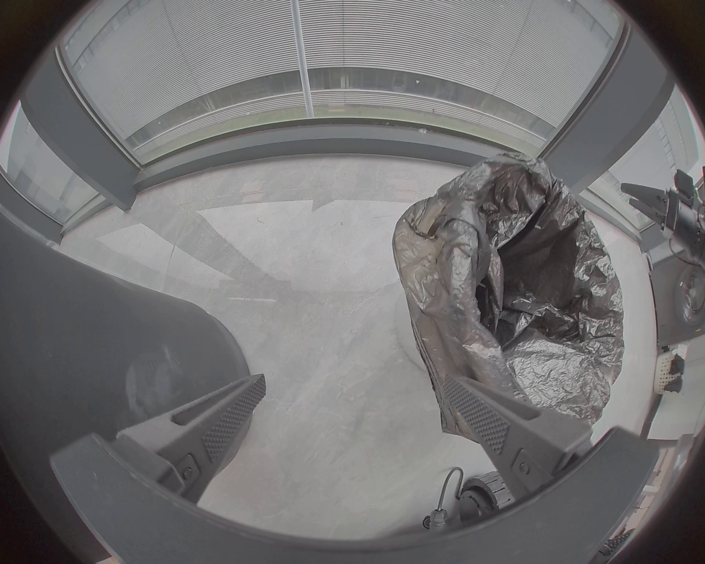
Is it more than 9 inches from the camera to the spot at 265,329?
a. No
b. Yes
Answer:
b
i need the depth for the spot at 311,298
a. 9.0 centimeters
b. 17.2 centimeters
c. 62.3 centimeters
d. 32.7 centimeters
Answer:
d
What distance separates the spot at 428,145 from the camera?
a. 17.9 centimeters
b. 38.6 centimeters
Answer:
b
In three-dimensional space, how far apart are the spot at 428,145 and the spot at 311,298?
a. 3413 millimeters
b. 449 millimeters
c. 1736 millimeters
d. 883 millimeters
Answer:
b
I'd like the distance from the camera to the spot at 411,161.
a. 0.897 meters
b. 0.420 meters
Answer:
b
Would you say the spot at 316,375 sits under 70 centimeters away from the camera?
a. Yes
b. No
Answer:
a
